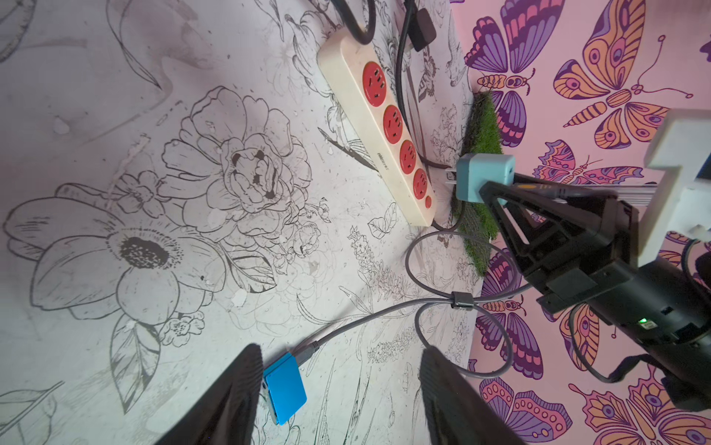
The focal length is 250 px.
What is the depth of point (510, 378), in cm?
64.1
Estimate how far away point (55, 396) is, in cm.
11.8
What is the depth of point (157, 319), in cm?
14.6
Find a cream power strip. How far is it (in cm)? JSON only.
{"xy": [349, 65], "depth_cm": 21.1}
